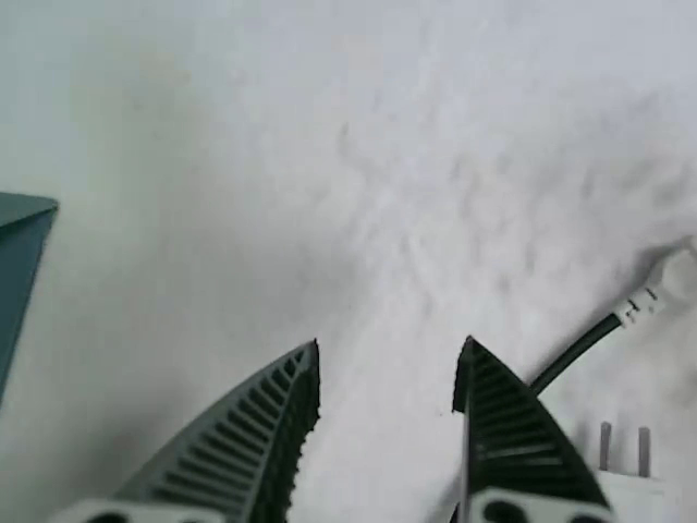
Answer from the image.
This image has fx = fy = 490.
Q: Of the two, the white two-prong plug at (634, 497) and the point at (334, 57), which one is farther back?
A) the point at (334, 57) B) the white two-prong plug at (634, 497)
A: A)
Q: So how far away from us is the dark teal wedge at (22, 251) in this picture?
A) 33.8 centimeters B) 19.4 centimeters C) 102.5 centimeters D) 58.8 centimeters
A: B)
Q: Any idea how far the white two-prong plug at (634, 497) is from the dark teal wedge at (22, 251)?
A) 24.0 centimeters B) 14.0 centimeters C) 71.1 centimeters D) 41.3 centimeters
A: A)
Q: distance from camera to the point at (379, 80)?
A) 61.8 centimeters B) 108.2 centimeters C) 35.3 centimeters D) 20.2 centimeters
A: D)
